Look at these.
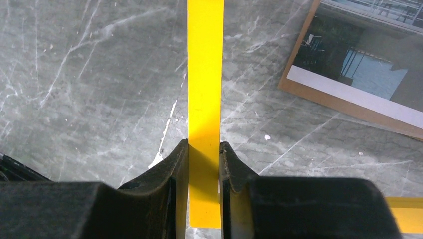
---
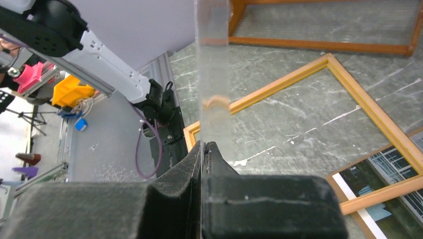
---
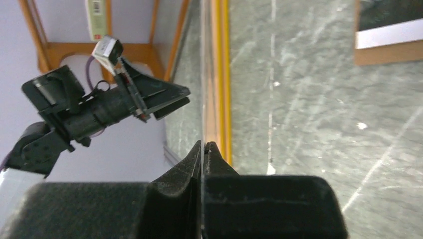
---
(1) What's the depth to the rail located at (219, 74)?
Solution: 0.368 meters
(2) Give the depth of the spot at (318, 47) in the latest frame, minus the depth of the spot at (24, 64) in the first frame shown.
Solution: -0.087 meters
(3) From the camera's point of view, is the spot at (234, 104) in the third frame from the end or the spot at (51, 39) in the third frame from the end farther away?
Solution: The spot at (51, 39) in the third frame from the end
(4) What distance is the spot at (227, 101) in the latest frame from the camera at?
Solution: 0.376 meters
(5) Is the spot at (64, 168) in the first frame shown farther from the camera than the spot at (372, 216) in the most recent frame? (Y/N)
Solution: Y
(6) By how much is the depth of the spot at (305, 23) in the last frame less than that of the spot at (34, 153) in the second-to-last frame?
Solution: 2.209 meters
